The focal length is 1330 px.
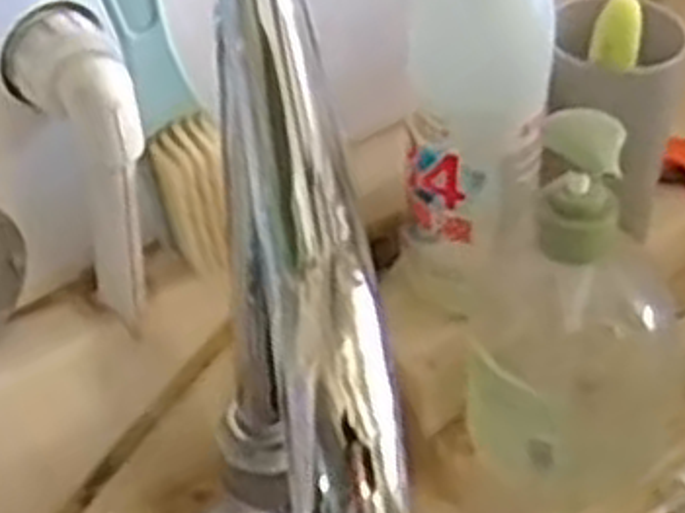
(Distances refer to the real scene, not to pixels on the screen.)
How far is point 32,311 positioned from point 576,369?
0.236 m

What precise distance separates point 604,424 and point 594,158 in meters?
0.165

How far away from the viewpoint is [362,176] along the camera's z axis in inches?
24.66

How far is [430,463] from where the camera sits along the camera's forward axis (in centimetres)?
61.7

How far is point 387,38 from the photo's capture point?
60.2 centimetres

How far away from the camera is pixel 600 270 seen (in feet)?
1.771

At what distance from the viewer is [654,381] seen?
0.613 metres

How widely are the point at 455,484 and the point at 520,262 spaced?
4.27 inches

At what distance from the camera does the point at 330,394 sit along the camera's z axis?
0.255m

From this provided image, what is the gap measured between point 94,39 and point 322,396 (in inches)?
11.55

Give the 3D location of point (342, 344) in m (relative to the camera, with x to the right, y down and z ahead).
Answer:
(0.000, 0.017, 0.260)

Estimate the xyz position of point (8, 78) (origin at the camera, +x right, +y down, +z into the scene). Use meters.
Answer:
(-0.131, -0.070, 0.513)

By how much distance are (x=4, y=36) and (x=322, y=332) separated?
29.5cm

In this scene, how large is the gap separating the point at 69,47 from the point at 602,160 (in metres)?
0.203

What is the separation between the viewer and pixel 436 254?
606 millimetres

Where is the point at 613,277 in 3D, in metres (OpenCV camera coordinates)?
(0.108, 0.008, 0.540)

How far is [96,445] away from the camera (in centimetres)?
58.7

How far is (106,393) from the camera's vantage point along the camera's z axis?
1.925 feet
